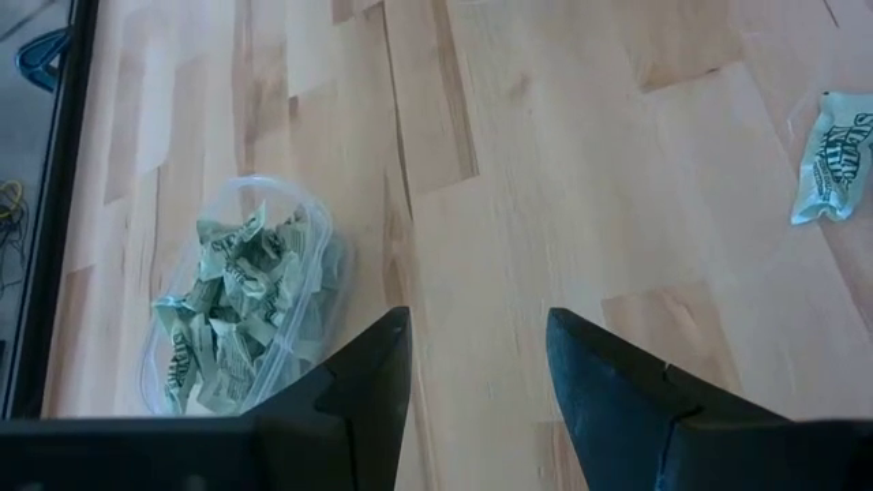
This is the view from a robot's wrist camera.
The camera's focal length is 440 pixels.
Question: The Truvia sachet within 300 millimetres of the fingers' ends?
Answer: Yes.

